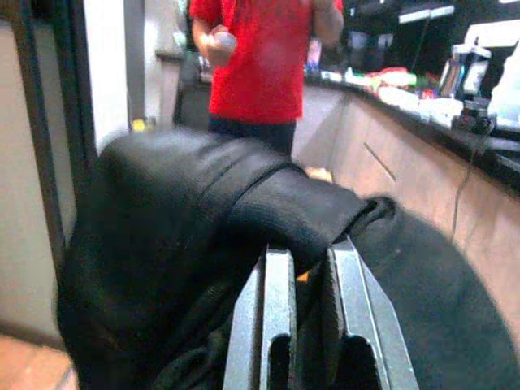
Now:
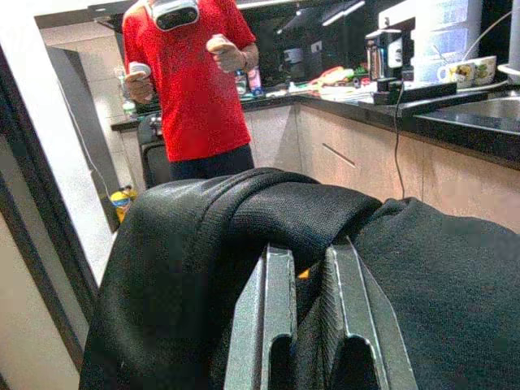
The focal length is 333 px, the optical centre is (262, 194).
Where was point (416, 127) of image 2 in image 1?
[493, 168]
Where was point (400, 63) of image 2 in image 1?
[475, 87]
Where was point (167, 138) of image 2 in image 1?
[215, 88]
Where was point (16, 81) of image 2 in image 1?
out of view
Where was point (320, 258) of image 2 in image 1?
on the gripper
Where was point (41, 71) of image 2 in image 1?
out of view
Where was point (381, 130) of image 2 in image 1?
[443, 156]
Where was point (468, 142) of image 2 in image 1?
out of view
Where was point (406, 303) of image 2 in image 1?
on the gripper
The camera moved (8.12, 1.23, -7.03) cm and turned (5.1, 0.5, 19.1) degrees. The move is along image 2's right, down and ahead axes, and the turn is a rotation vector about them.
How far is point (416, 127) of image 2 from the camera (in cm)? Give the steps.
Match in image 1: (493, 168)
Lens distortion: small
Corrected for the turn = (493, 168) rotated by (-5.1, -0.5, -19.1) degrees = (470, 125)
Parallax in x = 470 - 416 = 54 px
Pixels from centre = 470 - 262 = 208 px
Depth = (focal length * move right - pixels from centre * move ahead) / parallax = (333 * 8.12 - 208 * (-7.03)) / 54 = (2703.96 - (-1462.24)) / 54 = 4166.2 / 54 = 77.2 cm
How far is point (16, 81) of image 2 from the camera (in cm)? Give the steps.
Match in image 1: out of view, so can't triangulate
Depth by eye ~ 77.0 cm
